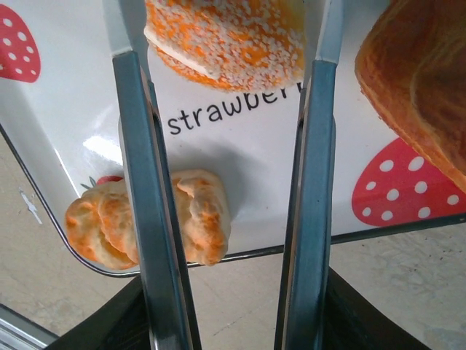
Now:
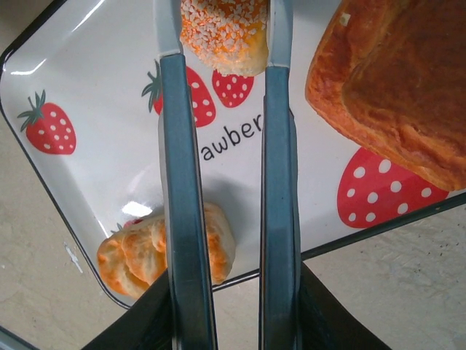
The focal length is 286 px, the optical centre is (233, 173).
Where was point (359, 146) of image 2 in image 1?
[396, 137]
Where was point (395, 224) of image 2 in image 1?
[411, 228]
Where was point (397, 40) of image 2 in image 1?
out of view
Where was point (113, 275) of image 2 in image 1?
[85, 242]
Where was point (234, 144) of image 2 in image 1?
[249, 107]
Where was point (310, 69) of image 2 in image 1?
[372, 35]
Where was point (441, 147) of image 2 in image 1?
out of view
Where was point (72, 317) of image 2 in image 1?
[26, 268]
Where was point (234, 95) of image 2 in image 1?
hidden
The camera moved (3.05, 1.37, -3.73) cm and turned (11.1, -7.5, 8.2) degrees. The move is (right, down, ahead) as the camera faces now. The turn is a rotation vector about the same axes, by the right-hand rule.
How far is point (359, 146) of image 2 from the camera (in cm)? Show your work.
Match in image 1: (396, 137)
Lens distortion: small
With the camera's turn undone = (396, 137) rotated by (-11.1, 7.5, -8.2) degrees = (443, 164)
Parallax in x = 443 - 359 = 84 px
Pixels from centre = 443 - 233 = 210 px
Depth = (focal length * move right - pixels from centre * move ahead) / parallax = (286 * 3.05 - 210 * (-3.73)) / 84 = (872.3 - (-783.3)) / 84 = 1655.6 / 84 = 19.7 cm
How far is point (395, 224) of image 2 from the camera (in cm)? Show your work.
Match in image 1: (411, 228)
Lens distortion: small
With the camera's turn undone = (411, 228) rotated by (-11.1, 7.5, -8.2) degrees = (491, 264)
Parallax in x = 491 - 395 = 96 px
Pixels from centre = 491 - 233 = 258 px
Depth = (focal length * move right - pixels from centre * move ahead) / parallax = (286 * 3.05 - 258 * (-3.73)) / 96 = (872.3 - (-962.34)) / 96 = 1834.64 / 96 = 19.1 cm
